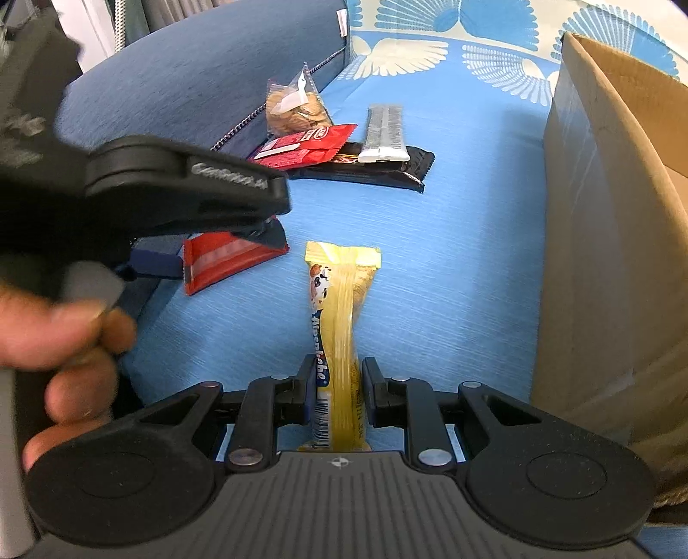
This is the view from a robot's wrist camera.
In camera coordinates, pixel (321, 176) has a depth of 10 in.
In camera coordinates, pixel (78, 359) has a depth of 3 in.
In camera coordinates, pixel (533, 375) has a depth of 6 in.
In camera coordinates, pixel (554, 117) has a depth of 8 in.
In camera coordinates, pixel (454, 114) has a depth of 12 in.
In camera coordinates, pixel (428, 209) has a depth of 9 in.
